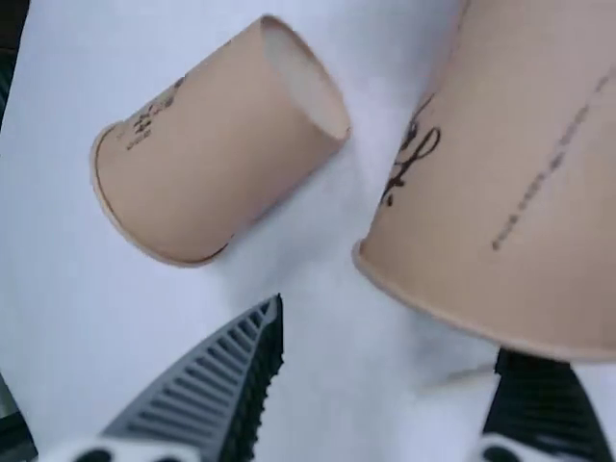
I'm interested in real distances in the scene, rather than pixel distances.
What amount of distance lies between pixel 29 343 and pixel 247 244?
284 mm

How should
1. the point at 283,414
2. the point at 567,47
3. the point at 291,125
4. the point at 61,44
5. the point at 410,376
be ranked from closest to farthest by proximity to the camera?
the point at 567,47 → the point at 291,125 → the point at 410,376 → the point at 283,414 → the point at 61,44

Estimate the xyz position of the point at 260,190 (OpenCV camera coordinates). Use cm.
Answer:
(-1.9, -1.5, 16.5)

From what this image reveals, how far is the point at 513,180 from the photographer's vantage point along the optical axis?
0.084m

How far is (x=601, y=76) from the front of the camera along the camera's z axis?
0.248 ft

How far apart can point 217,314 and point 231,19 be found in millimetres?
148

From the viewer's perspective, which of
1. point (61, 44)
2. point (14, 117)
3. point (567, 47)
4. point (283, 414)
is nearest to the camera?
point (567, 47)

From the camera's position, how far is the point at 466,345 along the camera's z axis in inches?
6.19

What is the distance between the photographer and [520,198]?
8.4cm

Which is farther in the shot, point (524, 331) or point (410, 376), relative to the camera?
point (410, 376)

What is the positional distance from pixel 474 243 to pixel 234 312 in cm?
16.0

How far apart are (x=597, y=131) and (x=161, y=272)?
232 millimetres

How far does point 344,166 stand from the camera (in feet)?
0.585

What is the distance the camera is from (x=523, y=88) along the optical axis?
82 millimetres

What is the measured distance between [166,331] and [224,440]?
0.640ft

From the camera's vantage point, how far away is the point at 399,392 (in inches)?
6.87

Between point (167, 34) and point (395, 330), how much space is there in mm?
192

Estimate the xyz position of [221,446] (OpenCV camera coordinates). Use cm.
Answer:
(-1.6, 3.9, 7.9)

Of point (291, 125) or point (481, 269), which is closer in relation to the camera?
point (481, 269)

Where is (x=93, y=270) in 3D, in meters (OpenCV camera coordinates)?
(-0.150, 0.028, 0.304)

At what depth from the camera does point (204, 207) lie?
0.164m

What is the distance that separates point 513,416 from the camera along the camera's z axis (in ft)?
0.273
